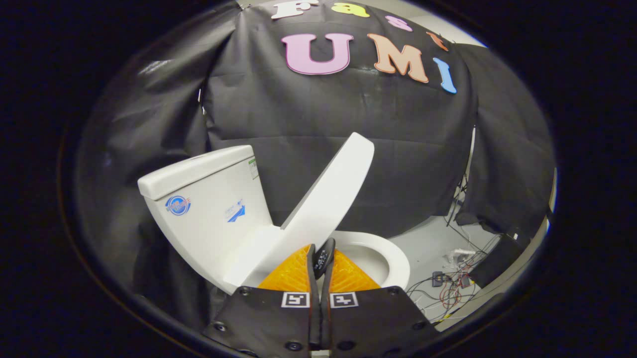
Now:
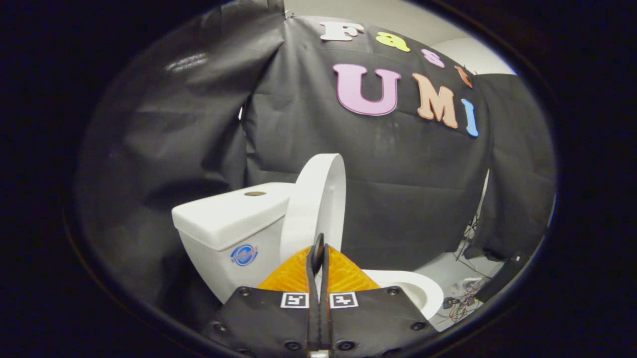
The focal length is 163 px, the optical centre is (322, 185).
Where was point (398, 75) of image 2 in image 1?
[350, 37]
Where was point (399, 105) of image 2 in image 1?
[353, 62]
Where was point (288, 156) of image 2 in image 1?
[245, 124]
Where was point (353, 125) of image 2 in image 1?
[305, 85]
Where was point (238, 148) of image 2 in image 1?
[199, 126]
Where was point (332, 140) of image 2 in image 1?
[285, 103]
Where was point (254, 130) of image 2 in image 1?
[212, 107]
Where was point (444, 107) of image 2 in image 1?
[409, 62]
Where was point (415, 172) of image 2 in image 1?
[380, 126]
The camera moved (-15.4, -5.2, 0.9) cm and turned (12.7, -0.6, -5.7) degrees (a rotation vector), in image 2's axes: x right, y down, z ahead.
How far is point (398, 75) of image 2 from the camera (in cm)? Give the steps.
Match in image 1: (350, 37)
Lens distortion: too large to triangulate
Depth ≈ 54.4 cm
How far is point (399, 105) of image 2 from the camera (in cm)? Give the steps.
Match in image 1: (353, 62)
Lens distortion: too large to triangulate
Depth ≈ 58.8 cm
